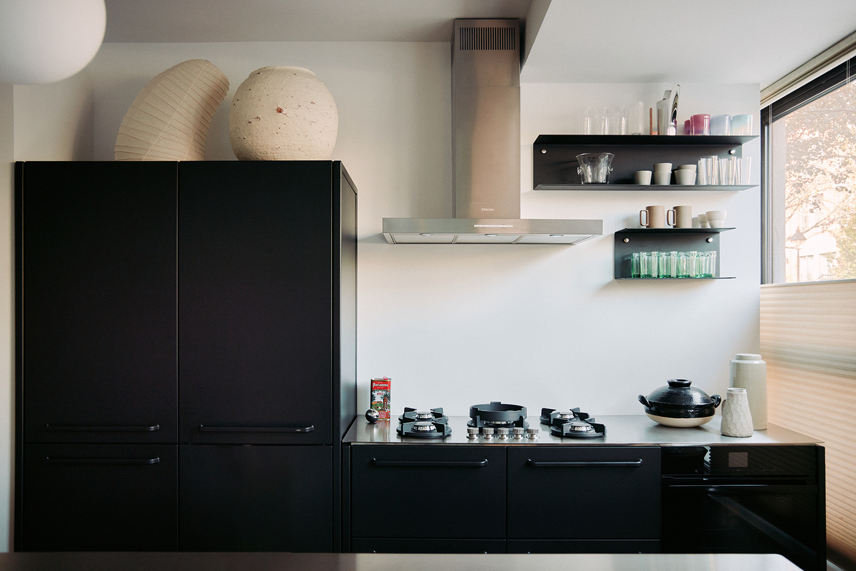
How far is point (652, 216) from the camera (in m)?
2.586
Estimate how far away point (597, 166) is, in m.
2.568
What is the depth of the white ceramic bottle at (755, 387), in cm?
237.1
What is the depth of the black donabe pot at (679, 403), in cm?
233.4
